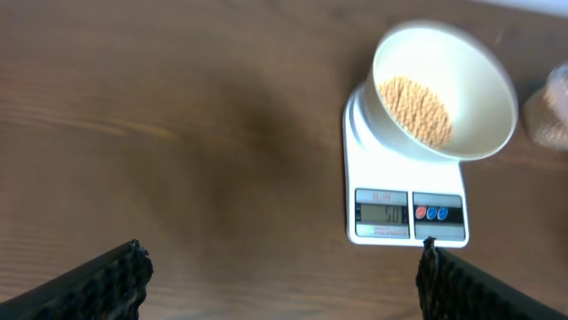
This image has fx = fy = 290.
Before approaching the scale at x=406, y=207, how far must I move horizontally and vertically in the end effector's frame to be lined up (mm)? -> right 142 mm, down 125 mm
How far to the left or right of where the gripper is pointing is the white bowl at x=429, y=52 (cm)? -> right 17.8 cm
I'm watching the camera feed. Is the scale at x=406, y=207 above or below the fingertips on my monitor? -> above
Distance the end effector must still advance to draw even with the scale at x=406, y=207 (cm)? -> approx. 20.8 cm
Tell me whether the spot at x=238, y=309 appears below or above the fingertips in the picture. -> below
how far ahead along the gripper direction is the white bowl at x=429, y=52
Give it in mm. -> approx. 309 mm
